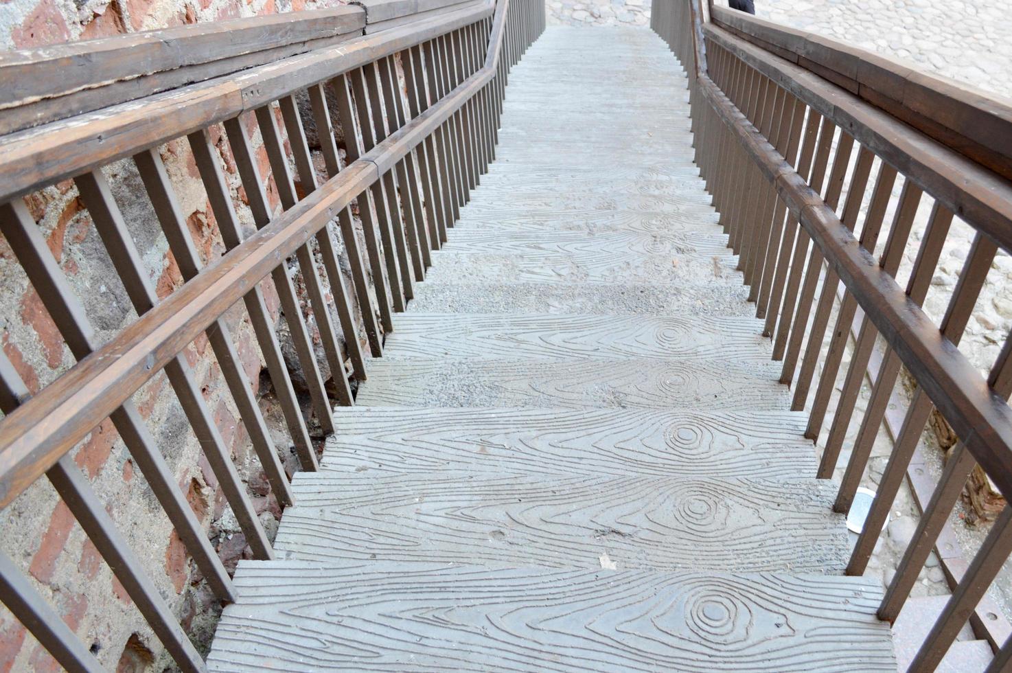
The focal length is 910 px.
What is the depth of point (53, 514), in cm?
153.4
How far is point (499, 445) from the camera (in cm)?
206.3
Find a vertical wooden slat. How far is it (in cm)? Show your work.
Location: (177, 365)
Endpoints: (86, 174), (265, 557)
Size in pixels = sqrt((265 - 86)**2 + (557 - 174)**2) = 423 px
Actual size ~ 69.4 cm
Depth = focal length * actual size / size in pixels = 910 * 69.4 / 423 = 149.3 cm
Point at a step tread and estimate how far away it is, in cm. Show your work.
Location: (566, 519)
Endpoints: (282, 519), (845, 531)
Size in pixels = sqrt((845 - 282)**2 + (531 - 519)**2) = 563 px
Actual size ~ 114.5 cm
Depth = focal length * actual size / size in pixels = 910 * 114.5 / 563 = 185.1 cm
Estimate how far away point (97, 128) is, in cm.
123.7
